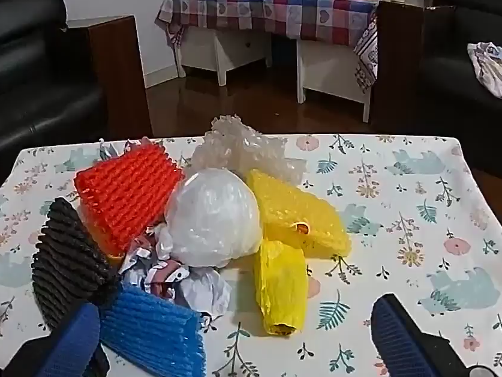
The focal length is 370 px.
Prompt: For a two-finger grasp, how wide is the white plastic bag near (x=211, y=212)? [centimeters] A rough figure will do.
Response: approximately 5 cm

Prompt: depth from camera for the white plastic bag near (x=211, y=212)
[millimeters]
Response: approximately 210 mm

